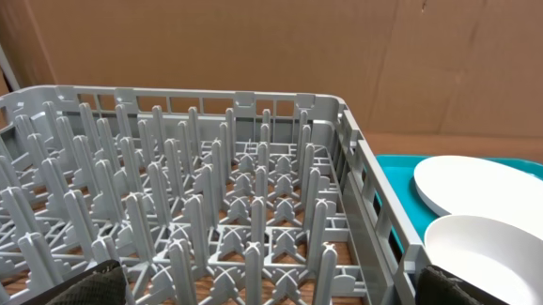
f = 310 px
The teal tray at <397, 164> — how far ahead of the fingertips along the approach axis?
36.4 centimeters.
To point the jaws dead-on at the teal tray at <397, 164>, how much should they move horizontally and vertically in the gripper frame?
Right 19.7 centimeters, down 13.2 centimeters.
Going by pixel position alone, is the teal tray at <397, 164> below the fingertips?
No.
